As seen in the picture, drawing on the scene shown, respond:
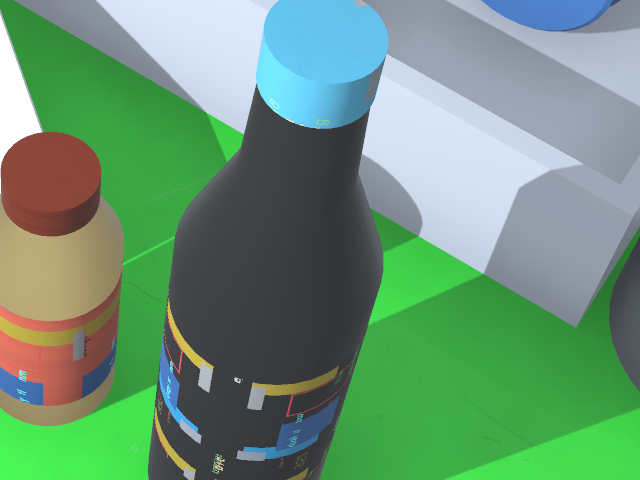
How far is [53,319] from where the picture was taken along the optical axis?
519 mm

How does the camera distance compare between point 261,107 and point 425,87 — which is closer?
point 261,107

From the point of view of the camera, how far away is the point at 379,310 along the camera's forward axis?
624 mm

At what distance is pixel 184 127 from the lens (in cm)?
66.0

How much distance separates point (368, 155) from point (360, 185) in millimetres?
190

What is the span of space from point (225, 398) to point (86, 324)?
0.072m

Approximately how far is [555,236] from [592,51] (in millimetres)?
140

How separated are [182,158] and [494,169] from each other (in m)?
0.132

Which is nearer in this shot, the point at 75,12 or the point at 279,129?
the point at 279,129

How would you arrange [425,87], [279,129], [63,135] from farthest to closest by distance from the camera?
[425,87], [63,135], [279,129]

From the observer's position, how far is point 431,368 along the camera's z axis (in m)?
0.612

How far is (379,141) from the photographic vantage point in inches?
24.35

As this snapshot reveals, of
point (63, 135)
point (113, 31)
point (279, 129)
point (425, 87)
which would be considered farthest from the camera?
point (113, 31)

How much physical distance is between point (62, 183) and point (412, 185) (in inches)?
6.94

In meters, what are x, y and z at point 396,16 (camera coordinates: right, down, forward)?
(0.033, -0.097, 0.707)

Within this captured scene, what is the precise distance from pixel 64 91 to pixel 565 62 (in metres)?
0.214

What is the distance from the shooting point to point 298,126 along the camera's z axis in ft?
1.298

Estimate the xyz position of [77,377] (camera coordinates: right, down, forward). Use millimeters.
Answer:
(-82, 47, 554)

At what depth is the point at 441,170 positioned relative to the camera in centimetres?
61.0

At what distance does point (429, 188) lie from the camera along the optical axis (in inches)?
24.48

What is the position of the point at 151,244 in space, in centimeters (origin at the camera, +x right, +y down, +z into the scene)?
(-6.4, 0.2, 62.6)

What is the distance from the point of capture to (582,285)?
61.2cm
